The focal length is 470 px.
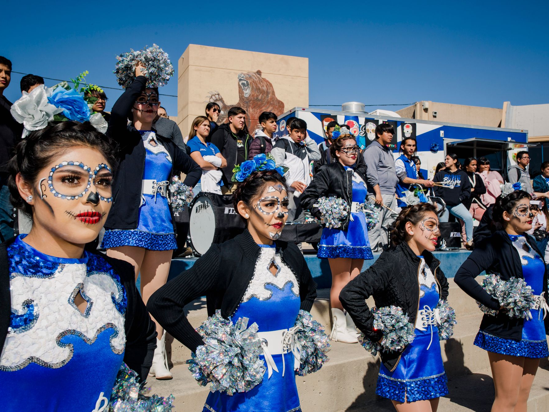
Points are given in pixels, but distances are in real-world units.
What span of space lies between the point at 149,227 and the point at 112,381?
6.66 feet

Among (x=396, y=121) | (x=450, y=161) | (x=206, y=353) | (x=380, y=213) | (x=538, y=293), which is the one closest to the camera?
(x=206, y=353)

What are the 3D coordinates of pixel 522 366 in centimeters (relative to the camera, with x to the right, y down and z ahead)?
(207, 134, 389)

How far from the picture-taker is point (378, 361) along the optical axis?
4505 mm

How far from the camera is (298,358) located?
103 inches

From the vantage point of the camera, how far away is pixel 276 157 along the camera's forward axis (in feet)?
21.8

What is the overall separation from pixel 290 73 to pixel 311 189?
13834 mm

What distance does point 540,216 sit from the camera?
10261 mm

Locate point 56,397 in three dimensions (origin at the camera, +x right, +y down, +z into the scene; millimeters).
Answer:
(-700, 614, 1534)

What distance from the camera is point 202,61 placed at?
53.8 ft

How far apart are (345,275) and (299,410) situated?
261cm

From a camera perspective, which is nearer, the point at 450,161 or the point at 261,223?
the point at 261,223

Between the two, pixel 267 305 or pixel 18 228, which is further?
pixel 18 228

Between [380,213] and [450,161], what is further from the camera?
[450,161]

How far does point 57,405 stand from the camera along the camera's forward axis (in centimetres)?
154

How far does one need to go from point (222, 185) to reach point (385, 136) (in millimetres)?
2505

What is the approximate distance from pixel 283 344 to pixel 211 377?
16.8 inches

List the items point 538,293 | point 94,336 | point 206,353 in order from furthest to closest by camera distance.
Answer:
1. point 538,293
2. point 206,353
3. point 94,336

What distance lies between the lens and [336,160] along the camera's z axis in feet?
17.6

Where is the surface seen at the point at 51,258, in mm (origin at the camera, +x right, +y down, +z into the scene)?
(-746, 175, 1598)

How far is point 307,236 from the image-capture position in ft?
23.7

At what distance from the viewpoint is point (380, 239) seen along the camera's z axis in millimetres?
7777

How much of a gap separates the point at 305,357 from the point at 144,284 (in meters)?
1.68
